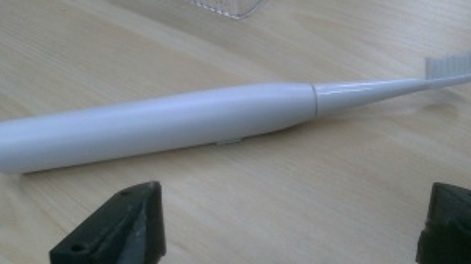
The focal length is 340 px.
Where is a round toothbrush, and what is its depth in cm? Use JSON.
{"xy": [167, 120], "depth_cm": 15.7}
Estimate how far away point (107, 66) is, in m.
0.209
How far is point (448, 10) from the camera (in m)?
0.212
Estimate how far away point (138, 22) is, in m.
0.230
